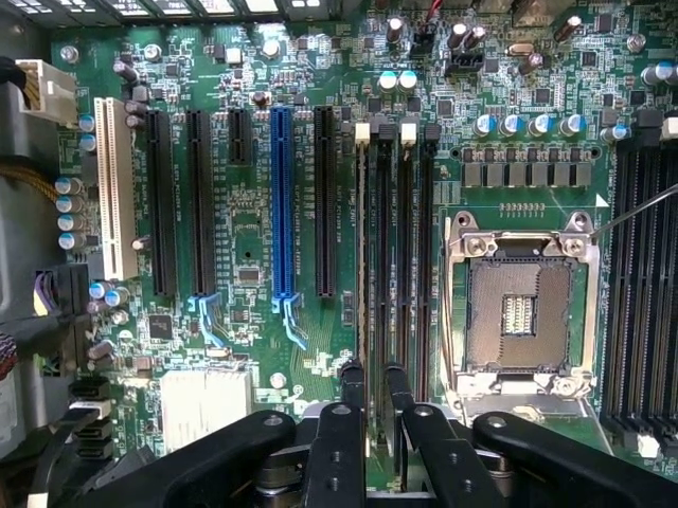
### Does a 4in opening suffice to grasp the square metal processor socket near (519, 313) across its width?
yes

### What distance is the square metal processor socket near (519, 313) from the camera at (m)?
~0.206m

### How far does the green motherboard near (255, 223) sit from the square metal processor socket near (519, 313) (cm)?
~13.9cm

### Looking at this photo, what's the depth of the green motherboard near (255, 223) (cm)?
~20.9cm

